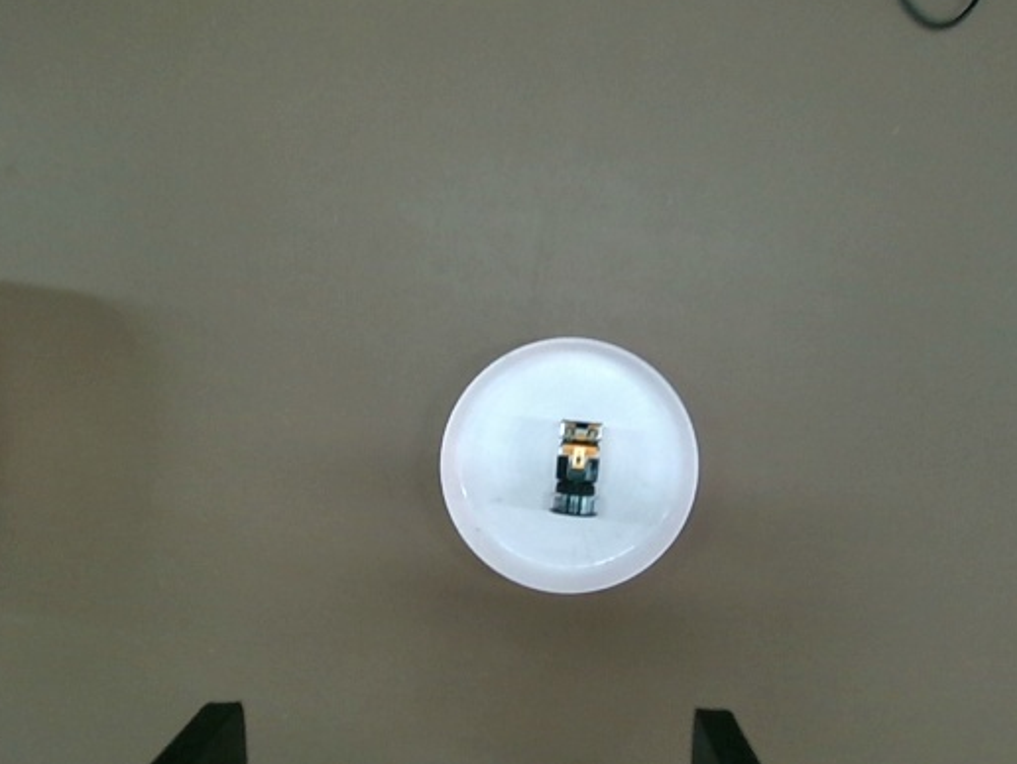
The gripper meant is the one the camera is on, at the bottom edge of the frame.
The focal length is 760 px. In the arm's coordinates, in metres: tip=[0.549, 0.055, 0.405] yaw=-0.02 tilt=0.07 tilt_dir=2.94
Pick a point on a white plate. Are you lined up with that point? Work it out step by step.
White plate: at (502, 442)
Where the gripper would land: (545, 475)
Gap right in the image: about -0.030 m
Gap up in the image: about 0.024 m
Image right, in the arm's axes = (cos(yaw), sin(yaw)) = (cos(-0.02), sin(-0.02)) = (1.000, -0.020)
Image up, in the arm's axes = (-sin(yaw), cos(yaw)) = (0.020, 1.000)
Move = gap right * image right + gap up * image up = -0.030 * (1.000, -0.020) + 0.024 * (0.020, 1.000) = (-0.030, 0.025) m
New position = tip + move = (0.549, 0.055) + (-0.030, 0.025) = (0.519, 0.080) m
Length of the move = sqrt((-0.030)^2 + 0.025^2) = 0.039 m
Lined up (within 0.02 m)? 0.039 >= 0.02, so no
